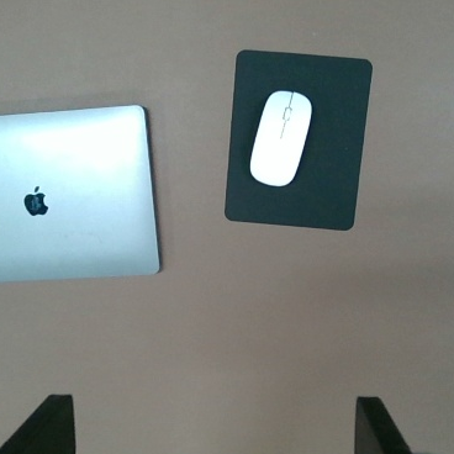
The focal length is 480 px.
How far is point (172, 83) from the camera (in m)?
0.585
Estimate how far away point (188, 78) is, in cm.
58.4
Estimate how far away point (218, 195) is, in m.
0.608
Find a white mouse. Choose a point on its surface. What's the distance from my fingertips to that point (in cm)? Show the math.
Where the fingertips would meet: at (214, 421), depth ~ 16.4 cm
White mouse: at (283, 130), depth ~ 56.7 cm
Ahead = object depth - fingertip depth = 56.7 - 16.4 = 40.3 cm
Right of the fingertips ~ 5.6 cm
Down from the fingertips ~ -19.3 cm
Distance = sqrt(ahead**2 + right**2 + down**2) = sqrt(40.3**2 + 5.6**2 + (-19.3)**2) = 45.0 cm
